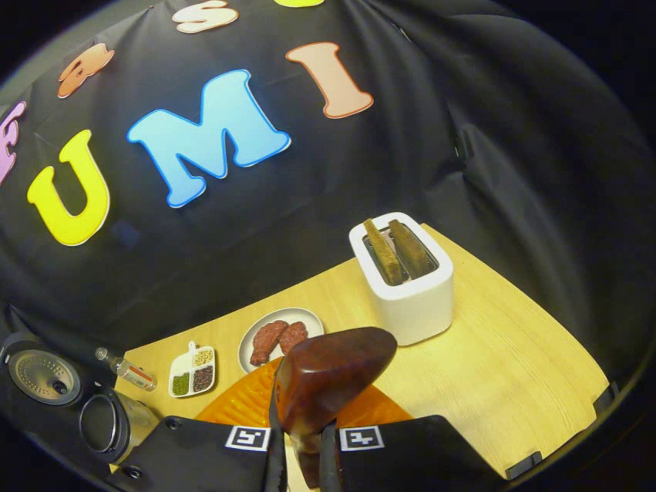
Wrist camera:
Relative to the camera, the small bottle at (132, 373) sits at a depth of 40.4 centimeters.
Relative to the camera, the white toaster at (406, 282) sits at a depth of 34.0 centimeters.
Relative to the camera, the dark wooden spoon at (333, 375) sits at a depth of 6.3 centimeters.
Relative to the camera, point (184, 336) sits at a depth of 63.5 centimeters.
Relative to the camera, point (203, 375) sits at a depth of 45.9 centimeters.
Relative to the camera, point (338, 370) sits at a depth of 6.3 centimeters.
